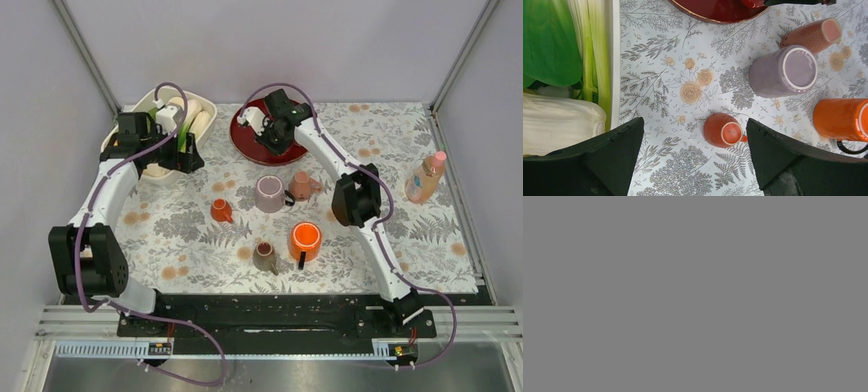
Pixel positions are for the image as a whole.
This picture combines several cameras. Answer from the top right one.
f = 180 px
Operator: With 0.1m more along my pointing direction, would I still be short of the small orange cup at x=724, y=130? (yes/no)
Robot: No
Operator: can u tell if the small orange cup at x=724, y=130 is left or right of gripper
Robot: right
